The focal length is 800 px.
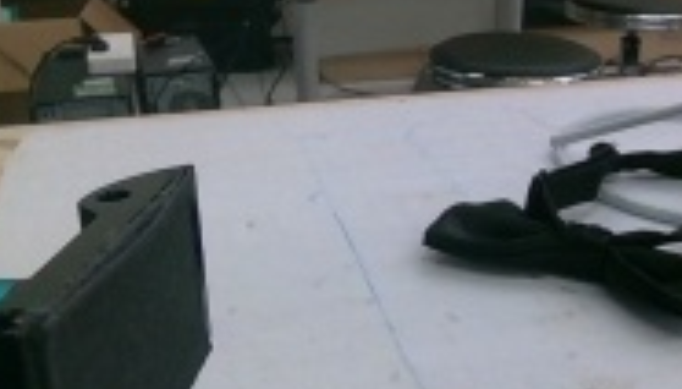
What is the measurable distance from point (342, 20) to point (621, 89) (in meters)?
1.55

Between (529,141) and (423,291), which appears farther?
(529,141)

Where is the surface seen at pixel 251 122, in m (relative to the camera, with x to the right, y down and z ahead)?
(-0.045, -0.037, 0.417)

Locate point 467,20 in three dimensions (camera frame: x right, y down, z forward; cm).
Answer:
(32.8, -44.8, 201.4)

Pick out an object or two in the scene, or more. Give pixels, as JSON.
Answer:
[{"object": "bow tie", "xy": [606, 236]}]

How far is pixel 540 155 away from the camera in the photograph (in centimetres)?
36.3

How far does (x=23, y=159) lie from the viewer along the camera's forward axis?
1.248 feet

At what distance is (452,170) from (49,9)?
247.0 cm

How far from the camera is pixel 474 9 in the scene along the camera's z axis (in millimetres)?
2006

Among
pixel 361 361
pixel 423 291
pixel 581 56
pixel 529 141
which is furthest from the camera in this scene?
pixel 581 56

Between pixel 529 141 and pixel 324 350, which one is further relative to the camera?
pixel 529 141

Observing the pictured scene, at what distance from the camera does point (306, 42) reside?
1896mm

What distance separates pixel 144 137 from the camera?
1.307ft

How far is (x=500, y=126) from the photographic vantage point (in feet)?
1.31

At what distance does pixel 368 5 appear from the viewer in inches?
76.92

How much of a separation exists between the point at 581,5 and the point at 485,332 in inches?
67.53

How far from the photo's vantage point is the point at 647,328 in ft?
0.76

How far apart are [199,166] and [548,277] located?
17.0cm
